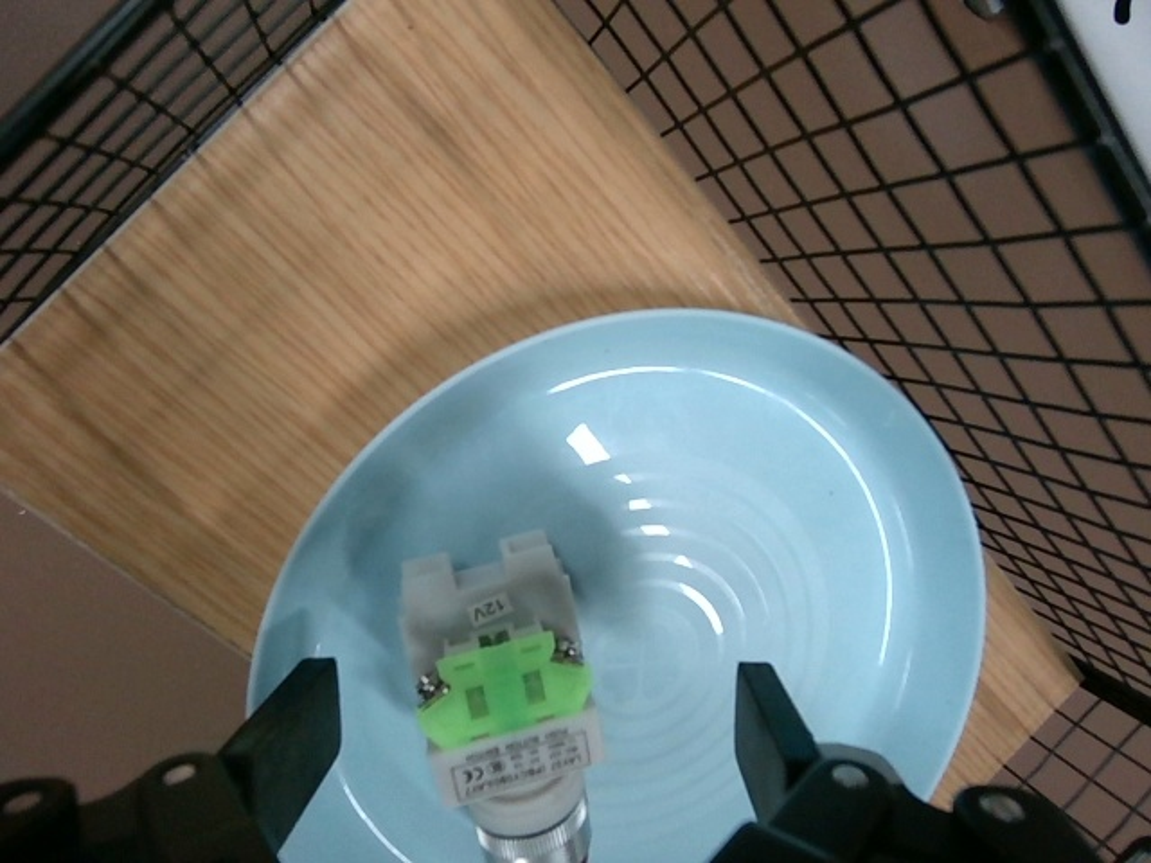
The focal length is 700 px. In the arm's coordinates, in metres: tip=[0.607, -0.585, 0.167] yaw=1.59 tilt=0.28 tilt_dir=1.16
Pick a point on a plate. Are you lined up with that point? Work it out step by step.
Plate: pixel (811, 538)
Going straight down, the gripper lands at: (537, 702)
Gap right in the image ≈ 0.077 m
Gap up in the image ≈ 0.030 m
Image right, in the arm's axes = (cos(yaw), sin(yaw)) = (cos(1.59), sin(1.59)) = (-0.019, 1.000)
Image up, in the arm's axes = (-sin(yaw), cos(yaw)) = (-1.000, -0.019)
Move = gap right × image right + gap up × image up = 0.077 × (-0.019, 1.000) + 0.030 × (-1.000, -0.019) = (-0.031, 0.076) m
Target = tip + move = (0.607, -0.585) + (-0.031, 0.076) = (0.576, -0.509) m
Length of the move = √((-0.031)² + 0.076²) = 0.082 m
Lined up (within 0.02 m)? 0.082 ≥ 0.02, so no
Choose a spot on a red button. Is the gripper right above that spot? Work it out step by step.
Red button: pixel (500, 703)
Going straight down, the gripper lands at: (537, 702)
Gap right in the image ≈ -0.011 m
Gap up in the image ≈ 0.011 m
Image right, in the arm's axes = (cos(yaw), sin(yaw)) = (cos(1.59), sin(1.59)) = (-0.019, 1.000)
Image up, in the arm's axes = (-sin(yaw), cos(yaw)) = (-1.000, -0.019)
Move = gap right × image right + gap up × image up = -0.011 × (-0.019, 1.000) + 0.011 × (-1.000, -0.019) = (-0.011, -0.011) m
Target = tip + move = (0.607, -0.585) + (-0.011, -0.011) = (0.596, -0.596) m
Length of the move = √((-0.011)² + (-0.011)²) = 0.016 m
Lined up (within 0.02 m)? 0.016 < 0.02, so yes
